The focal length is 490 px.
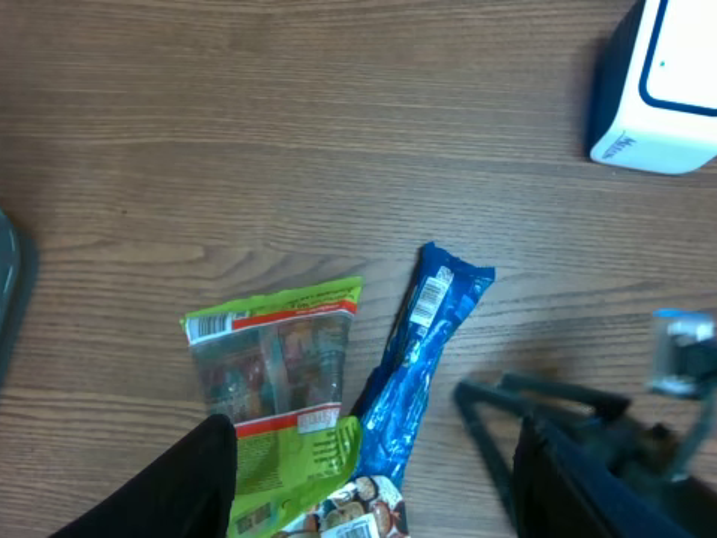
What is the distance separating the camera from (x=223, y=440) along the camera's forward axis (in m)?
0.09

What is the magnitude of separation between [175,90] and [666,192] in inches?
16.79

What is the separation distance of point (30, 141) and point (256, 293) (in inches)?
9.20

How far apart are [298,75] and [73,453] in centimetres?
35.5

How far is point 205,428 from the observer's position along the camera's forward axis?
8.6 centimetres

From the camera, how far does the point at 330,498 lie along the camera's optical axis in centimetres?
34.8

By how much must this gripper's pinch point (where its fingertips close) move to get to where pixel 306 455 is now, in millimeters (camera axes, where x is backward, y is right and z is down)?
(-220, -34, 87)

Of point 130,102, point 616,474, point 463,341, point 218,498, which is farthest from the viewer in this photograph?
point 130,102

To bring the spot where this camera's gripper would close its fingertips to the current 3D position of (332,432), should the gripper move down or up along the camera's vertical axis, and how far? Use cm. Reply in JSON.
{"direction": "down", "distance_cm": 7.1}

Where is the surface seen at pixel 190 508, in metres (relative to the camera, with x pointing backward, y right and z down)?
(-0.075, -0.026, 0.037)

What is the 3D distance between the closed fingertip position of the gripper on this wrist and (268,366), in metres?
0.26

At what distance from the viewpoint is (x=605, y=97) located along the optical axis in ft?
1.25

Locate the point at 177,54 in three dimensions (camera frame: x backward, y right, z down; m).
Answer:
(-0.421, -0.157, -0.186)

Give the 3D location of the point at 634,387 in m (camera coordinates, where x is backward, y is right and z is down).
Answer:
(-0.382, 0.221, 0.095)

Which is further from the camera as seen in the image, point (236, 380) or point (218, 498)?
point (236, 380)

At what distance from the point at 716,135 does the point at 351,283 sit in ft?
0.95

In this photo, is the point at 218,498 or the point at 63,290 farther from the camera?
the point at 63,290

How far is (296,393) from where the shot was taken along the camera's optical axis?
334 mm

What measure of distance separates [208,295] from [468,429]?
9.17 inches

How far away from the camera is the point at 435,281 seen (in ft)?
1.18

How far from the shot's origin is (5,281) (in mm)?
347

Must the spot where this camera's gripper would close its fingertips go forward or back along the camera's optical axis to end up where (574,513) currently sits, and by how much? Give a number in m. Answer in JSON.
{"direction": "back", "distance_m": 0.035}

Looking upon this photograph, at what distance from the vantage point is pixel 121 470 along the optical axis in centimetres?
37.6

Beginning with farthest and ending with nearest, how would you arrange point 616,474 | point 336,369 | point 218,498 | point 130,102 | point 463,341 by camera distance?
point 130,102 → point 463,341 → point 336,369 → point 616,474 → point 218,498

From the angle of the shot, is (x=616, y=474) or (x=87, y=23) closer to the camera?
(x=616, y=474)

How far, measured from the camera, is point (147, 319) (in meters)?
0.39

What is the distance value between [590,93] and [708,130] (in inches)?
3.97
